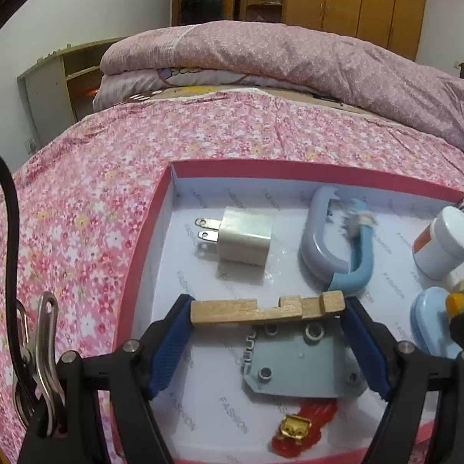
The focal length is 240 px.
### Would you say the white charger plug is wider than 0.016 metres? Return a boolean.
true

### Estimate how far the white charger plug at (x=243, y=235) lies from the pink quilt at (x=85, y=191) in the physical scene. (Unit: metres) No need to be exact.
approx 0.16 metres

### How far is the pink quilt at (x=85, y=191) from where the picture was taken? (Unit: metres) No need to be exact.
Maybe 0.16 metres.

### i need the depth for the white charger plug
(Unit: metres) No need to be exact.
0.12 metres, roughly.

